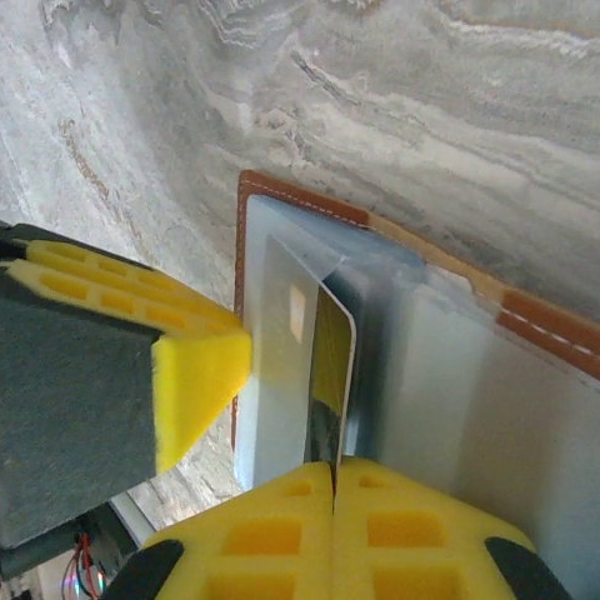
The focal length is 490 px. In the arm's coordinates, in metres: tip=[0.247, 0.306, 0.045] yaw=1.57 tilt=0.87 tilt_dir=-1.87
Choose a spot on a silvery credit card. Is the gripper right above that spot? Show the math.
Silvery credit card: at (301, 363)
Where the gripper would land: (390, 454)
Error right in the image ~ -0.025 m
Error up in the image ~ 0.015 m
Image right, in the arm's axes = (cos(yaw), sin(yaw)) = (cos(1.57), sin(1.57)) = (0.001, 1.000)
Image up, in the arm's axes = (-sin(yaw), cos(yaw)) = (-1.000, 0.001)
Move = error right * image right + error up * image up = -0.025 * (0.001, 1.000) + 0.015 * (-1.000, 0.001) = (-0.015, -0.025) m
Target = tip + move = (0.247, 0.306) + (-0.015, -0.025) = (0.232, 0.281) m
Length of the move = sqrt((-0.015)**2 + (-0.025)**2) = 0.029 m
Lined up (within 0.02 m)? 0.029 >= 0.02, so no
